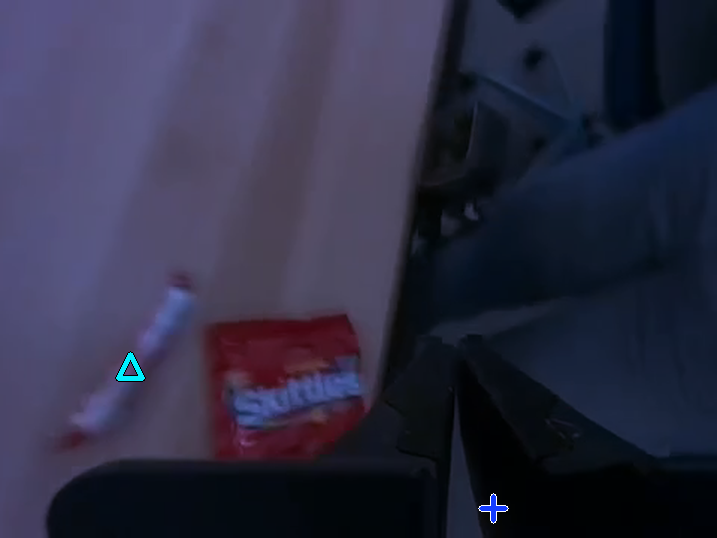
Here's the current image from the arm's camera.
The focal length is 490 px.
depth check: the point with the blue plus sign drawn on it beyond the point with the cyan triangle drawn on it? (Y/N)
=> N
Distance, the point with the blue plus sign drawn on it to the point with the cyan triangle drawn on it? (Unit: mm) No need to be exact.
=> 172mm
